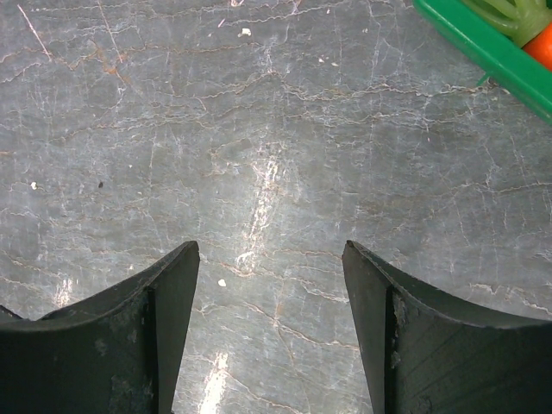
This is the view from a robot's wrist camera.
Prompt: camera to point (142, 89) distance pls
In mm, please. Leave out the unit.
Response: 295

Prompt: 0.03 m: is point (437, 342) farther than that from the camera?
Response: Yes

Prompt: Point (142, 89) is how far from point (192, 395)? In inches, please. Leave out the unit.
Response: 11.2

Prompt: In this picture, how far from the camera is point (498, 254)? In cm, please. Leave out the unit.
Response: 21.6

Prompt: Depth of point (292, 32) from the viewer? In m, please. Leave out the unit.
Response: 0.244

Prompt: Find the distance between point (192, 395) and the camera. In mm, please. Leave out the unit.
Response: 315

